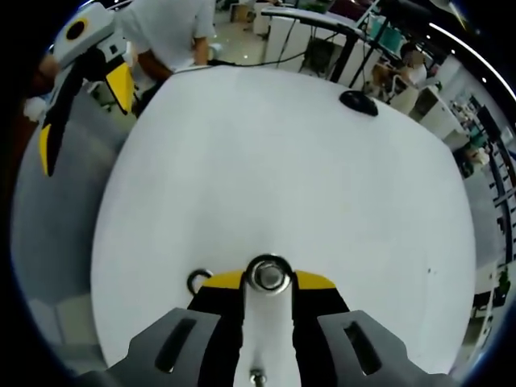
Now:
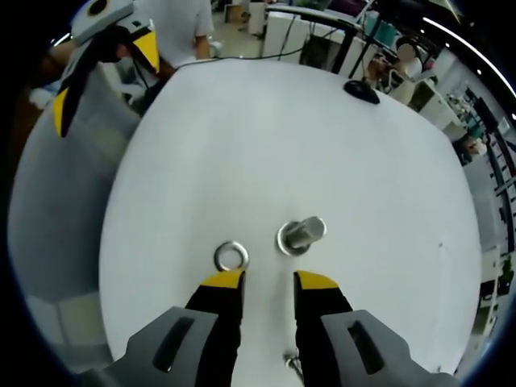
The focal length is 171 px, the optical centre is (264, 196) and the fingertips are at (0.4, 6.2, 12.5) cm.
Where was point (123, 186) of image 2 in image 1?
[114, 197]
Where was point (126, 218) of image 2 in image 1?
[116, 229]
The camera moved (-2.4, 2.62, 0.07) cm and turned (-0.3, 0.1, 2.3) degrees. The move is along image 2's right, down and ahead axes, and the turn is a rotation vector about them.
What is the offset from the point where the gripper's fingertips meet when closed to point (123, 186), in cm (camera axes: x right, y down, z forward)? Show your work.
Match in image 1: (114, 197)
Lens distortion: too large to triangulate
Depth by eye ≈ 17.6 cm
Right of the camera ≈ -19.3 cm
Down from the camera ≈ -1.4 cm
From the fingertips = (right, down, depth) - fingertips = (-19.3, -1.4, 17.6) - (0.4, 6.2, 12.5) = (-19.7, -7.6, 5.1) cm
If I closed now, would that point be between the fingertips? no
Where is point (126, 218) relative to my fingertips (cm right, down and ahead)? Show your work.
Match in image 1: (116, 229)
Lens distortion: too large to triangulate
Depth by eye ≈ 16.2 cm
Right of the camera ≈ -17.4 cm
Down from the camera ≈ 2.7 cm
From the fingertips = (right, down, depth) - fingertips = (-17.4, 2.7, 16.2) - (0.4, 6.2, 12.5) = (-17.8, -3.5, 3.7) cm
If I closed now, would that point be between the fingertips? no
